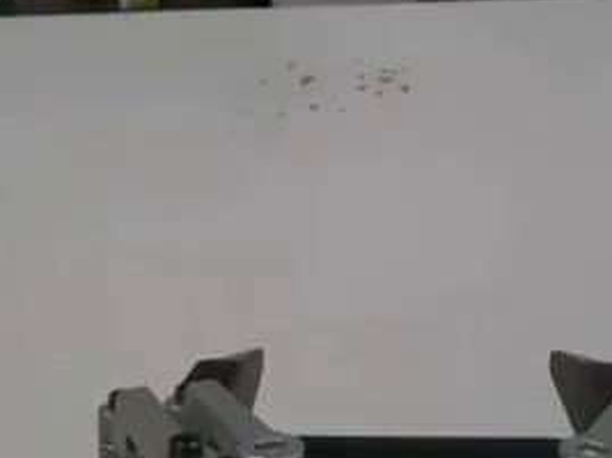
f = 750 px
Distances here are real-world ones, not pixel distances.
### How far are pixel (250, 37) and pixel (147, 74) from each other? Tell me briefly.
I'd say 0.091 metres.

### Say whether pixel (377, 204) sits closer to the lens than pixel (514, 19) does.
Yes

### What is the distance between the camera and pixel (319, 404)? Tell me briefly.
About 0.286 metres from the camera.

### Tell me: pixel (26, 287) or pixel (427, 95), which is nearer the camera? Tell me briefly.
It looks like pixel (26, 287) is nearer.

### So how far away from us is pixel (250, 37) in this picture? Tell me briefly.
0.590 metres or so.

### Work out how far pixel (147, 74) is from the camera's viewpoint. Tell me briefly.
Somewhere near 0.548 metres.

